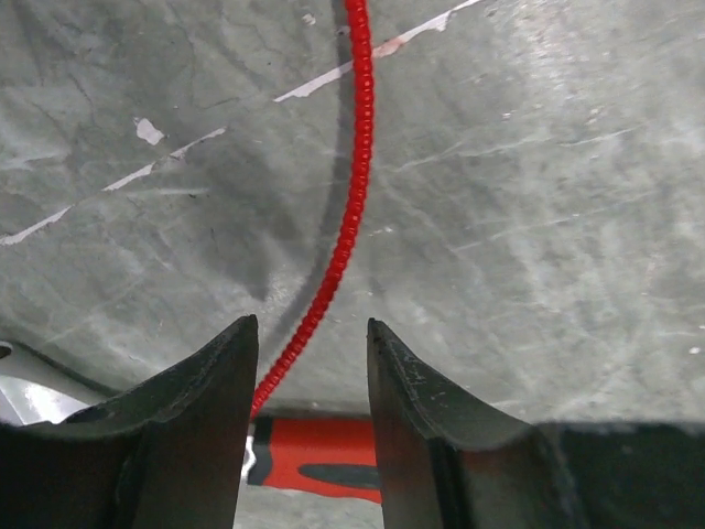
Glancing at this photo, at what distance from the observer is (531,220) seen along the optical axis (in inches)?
6.10

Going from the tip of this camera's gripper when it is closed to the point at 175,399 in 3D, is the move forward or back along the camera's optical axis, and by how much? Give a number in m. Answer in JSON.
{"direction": "back", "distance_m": 0.069}

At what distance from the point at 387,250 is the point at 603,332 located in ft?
0.294

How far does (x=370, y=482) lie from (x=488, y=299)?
8.5 centimetres

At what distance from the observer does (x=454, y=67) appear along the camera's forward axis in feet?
0.430

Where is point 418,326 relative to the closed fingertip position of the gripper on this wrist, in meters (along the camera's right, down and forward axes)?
(0.036, 0.004, 0.022)

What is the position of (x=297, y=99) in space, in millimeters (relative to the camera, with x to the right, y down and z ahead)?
(-15, -46, 131)

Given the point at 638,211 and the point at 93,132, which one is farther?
the point at 638,211

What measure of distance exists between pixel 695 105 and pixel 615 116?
2.3 centimetres

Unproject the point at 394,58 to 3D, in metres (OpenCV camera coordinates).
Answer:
(0.011, -0.055, 0.129)

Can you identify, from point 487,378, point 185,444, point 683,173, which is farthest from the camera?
point 487,378

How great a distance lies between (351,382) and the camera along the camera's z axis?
18.1 centimetres

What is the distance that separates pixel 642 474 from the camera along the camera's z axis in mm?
32

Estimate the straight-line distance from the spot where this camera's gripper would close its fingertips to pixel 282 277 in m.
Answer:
0.020

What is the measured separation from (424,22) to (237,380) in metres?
0.102

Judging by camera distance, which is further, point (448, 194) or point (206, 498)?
point (448, 194)

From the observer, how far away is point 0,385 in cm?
15.0

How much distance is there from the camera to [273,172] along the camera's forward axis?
140mm

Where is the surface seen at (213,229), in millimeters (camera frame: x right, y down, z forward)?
(-44, -11, 147)

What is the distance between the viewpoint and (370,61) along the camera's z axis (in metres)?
0.127

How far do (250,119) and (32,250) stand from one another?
0.083 metres

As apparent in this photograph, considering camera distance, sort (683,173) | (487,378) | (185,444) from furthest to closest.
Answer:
(487,378), (683,173), (185,444)

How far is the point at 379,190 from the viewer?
146 mm

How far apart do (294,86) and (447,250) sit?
0.231ft

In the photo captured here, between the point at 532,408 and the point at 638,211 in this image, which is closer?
the point at 638,211

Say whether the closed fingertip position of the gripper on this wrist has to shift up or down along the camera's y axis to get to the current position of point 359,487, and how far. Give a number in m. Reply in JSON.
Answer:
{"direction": "down", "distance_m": 0.069}

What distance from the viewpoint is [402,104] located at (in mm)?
134
